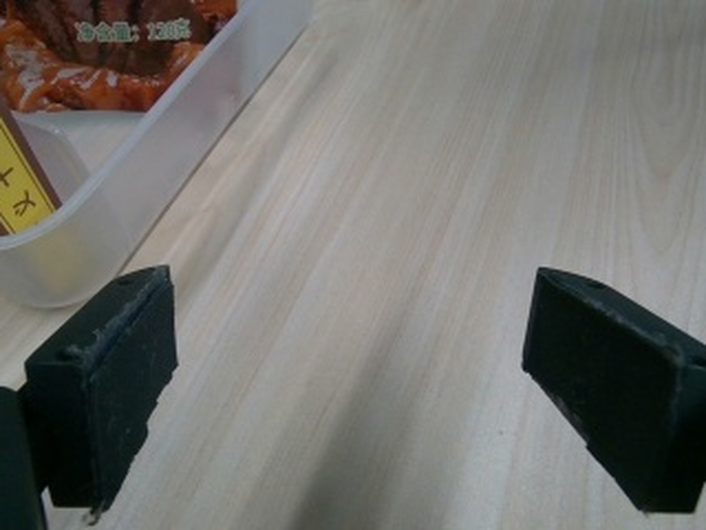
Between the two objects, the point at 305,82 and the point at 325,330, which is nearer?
the point at 325,330

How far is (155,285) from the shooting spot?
82 mm

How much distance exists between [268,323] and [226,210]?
2.11 inches

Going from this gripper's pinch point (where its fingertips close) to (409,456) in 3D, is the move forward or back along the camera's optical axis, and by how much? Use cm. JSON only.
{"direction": "forward", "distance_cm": 3.4}

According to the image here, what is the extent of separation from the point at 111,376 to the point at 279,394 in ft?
0.31

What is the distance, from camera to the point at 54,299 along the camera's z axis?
5.80 inches

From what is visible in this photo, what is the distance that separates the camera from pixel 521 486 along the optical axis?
147 mm

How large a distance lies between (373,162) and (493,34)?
122mm

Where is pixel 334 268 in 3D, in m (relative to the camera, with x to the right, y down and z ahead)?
(-0.007, 0.001, 0.181)

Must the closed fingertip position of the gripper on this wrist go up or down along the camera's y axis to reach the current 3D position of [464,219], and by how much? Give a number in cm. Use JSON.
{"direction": "up", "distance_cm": 2.6}

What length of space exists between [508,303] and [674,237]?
0.262 feet

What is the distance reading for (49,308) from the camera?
0.527ft

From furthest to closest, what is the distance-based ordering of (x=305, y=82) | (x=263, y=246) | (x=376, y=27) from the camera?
(x=376, y=27), (x=305, y=82), (x=263, y=246)

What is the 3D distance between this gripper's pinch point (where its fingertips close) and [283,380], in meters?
0.06

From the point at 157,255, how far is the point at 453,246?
0.11 metres

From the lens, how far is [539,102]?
9.56 inches

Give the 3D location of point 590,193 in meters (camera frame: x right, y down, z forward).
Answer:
(0.100, -0.031, 0.213)

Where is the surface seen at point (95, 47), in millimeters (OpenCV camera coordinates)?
(-101, -86, 179)

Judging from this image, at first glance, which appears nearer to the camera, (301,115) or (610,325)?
(610,325)

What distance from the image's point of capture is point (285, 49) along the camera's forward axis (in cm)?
25.0

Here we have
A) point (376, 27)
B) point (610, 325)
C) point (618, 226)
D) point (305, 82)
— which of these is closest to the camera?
point (610, 325)

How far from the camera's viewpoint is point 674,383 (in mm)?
67

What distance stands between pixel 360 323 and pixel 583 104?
166 mm

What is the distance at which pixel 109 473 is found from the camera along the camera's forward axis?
65mm

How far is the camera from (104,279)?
0.16 metres

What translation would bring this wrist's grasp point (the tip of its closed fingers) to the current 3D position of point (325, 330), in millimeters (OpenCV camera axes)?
(-9, 15, 53)
